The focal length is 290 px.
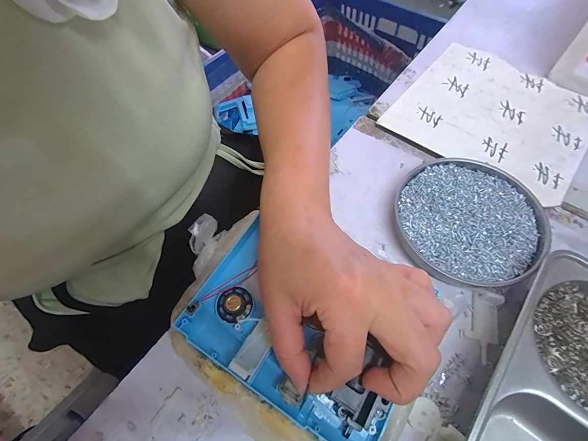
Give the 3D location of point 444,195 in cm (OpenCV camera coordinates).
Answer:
(15.4, -2.6, 30.1)

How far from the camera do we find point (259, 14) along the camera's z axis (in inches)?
9.90

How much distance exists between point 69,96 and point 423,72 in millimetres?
420

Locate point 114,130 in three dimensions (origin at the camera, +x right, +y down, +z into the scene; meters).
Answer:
(-0.115, -0.058, 0.188)

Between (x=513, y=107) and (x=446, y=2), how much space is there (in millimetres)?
1850

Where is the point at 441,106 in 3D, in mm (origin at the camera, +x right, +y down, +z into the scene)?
(191, -147, 380)

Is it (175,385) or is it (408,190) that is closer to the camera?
(175,385)

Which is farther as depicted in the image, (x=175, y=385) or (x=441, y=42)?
(x=441, y=42)

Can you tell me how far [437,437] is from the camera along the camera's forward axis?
0.216m

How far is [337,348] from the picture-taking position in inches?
6.21

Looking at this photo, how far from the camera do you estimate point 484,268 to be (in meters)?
0.260

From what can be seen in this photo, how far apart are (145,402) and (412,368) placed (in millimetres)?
211

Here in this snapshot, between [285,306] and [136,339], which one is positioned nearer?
[285,306]

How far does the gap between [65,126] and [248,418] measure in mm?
217

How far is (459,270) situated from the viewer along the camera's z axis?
26.2cm

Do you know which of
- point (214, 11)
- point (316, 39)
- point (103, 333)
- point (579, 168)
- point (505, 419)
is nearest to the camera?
point (505, 419)

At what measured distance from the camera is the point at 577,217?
0.301 meters

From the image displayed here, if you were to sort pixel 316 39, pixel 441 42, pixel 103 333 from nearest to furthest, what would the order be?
pixel 316 39
pixel 103 333
pixel 441 42

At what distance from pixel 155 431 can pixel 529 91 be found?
0.563 metres

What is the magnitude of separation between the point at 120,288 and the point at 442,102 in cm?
44.8

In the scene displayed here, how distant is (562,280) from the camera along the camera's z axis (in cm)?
23.4

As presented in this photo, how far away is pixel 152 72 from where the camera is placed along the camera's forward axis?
7.51 inches

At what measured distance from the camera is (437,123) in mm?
365
